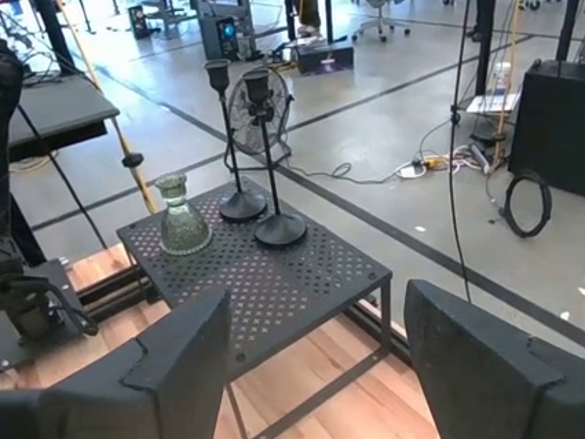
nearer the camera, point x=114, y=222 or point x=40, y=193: point x=114, y=222
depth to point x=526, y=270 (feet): 6.1
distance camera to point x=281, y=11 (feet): 18.0
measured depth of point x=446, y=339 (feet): 0.3
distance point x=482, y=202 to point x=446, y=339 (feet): 7.9
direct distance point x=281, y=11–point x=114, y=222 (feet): 13.3
